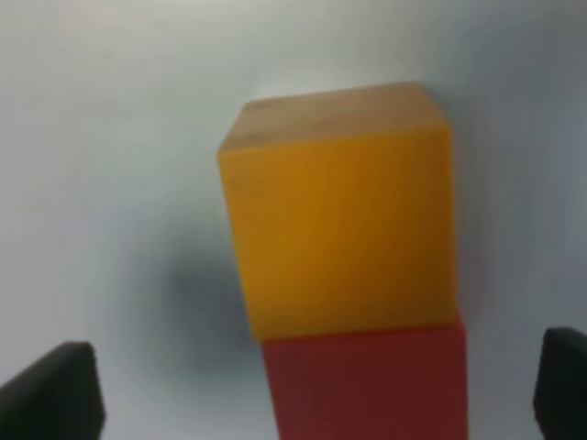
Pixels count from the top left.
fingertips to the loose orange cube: 3.2 centimeters
